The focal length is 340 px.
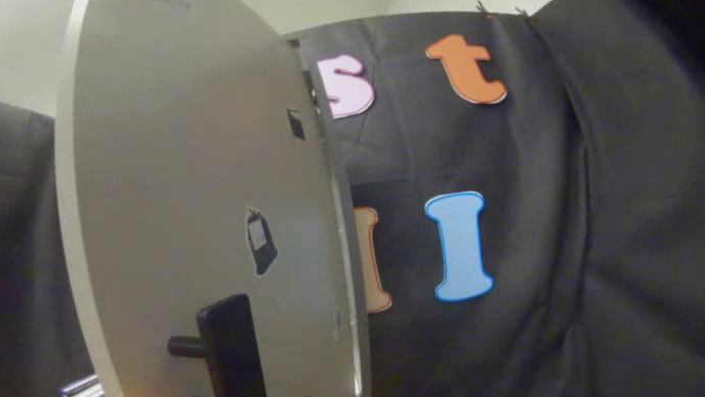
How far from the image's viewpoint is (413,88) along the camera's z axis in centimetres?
87.7

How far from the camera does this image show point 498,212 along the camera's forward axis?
2.662ft

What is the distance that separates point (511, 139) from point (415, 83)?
0.296 meters

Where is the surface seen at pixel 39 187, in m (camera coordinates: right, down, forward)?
(-1.024, -0.118, 0.783)

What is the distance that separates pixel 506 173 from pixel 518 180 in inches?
1.53

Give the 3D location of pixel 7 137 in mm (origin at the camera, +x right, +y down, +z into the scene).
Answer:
(-1098, -347, 679)

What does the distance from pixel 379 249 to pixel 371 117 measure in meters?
0.400

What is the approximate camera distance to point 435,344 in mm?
818

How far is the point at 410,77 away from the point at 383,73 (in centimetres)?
7.4

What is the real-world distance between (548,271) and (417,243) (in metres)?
0.374

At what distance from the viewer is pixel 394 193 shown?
0.872 m

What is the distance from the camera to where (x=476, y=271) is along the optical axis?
2.665 ft

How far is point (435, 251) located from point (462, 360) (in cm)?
35.3

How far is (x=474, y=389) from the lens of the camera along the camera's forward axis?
2.543ft

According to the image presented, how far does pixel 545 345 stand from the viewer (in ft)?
2.450

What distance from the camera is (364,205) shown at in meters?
0.888

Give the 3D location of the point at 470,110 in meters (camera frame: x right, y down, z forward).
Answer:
(0.324, -0.278, 0.842)

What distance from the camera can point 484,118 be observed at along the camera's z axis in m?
0.832
